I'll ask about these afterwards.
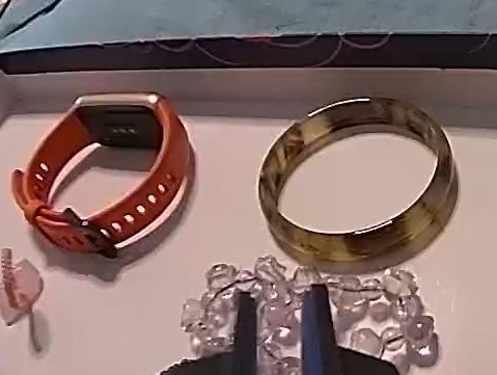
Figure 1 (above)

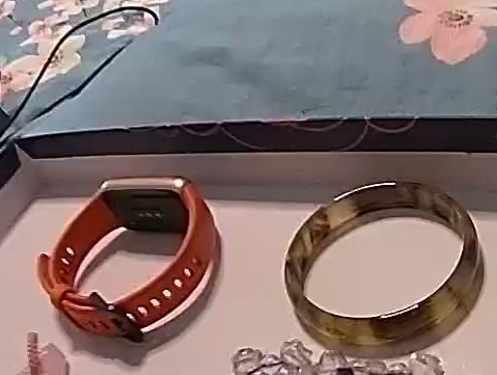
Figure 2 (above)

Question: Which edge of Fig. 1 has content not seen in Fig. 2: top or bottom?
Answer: bottom

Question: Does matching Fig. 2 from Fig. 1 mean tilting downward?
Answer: no

